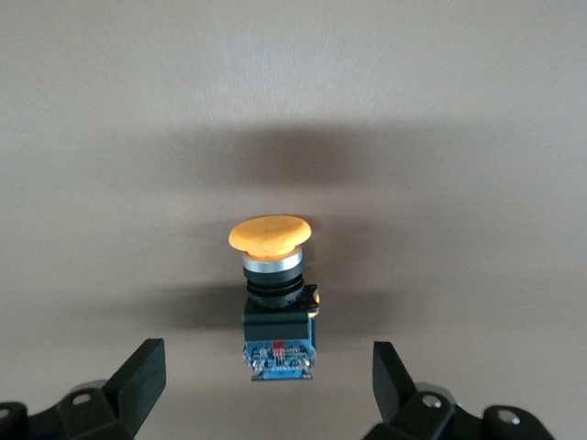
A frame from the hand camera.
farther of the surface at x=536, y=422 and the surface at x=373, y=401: the surface at x=373, y=401
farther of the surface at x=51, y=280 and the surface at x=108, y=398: the surface at x=51, y=280
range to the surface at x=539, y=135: 173 mm
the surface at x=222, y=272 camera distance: 198 mm
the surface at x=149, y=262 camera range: 197 mm
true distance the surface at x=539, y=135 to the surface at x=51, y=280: 272 mm
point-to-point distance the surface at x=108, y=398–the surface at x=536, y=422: 126 mm
